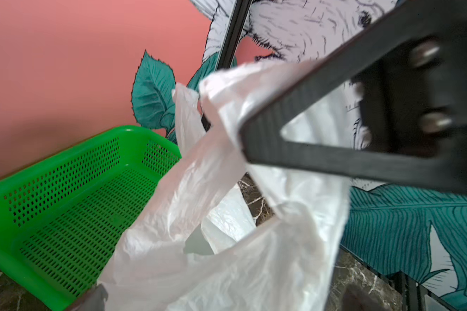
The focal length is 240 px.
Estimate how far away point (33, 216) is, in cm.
42.7
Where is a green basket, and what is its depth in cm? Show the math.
Location: (45, 222)
Endpoints: (7, 274), (122, 127)
Apparent span = √((122 - 7)² + (274 - 127)²) = 187 px
Physical span ≈ 34.8 cm
Depth = focal length · physical span / apparent span = 240 · 34.8 / 187 = 44.7 cm
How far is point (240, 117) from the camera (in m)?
0.09
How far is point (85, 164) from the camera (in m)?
0.50
